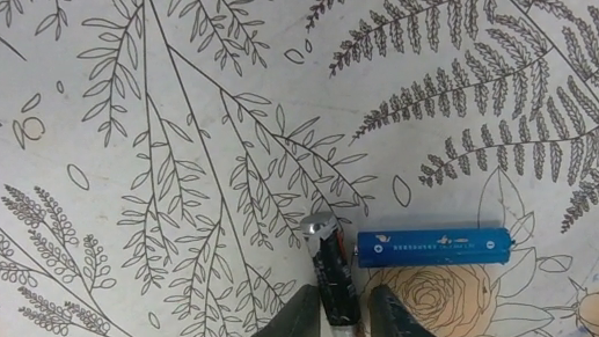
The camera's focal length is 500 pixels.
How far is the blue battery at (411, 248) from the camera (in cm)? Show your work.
Actual size ~ 4.2 cm
Edge pixels: (357, 250), (511, 245)
Size in the image = sqrt((511 - 357)**2 + (250 - 245)**2) = 154 px
Depth = focal length * actual size / size in the image = 500 * 4.2 / 154 = 13.6 cm
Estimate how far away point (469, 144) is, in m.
0.138
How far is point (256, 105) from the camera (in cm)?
13.3
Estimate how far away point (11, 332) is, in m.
0.153
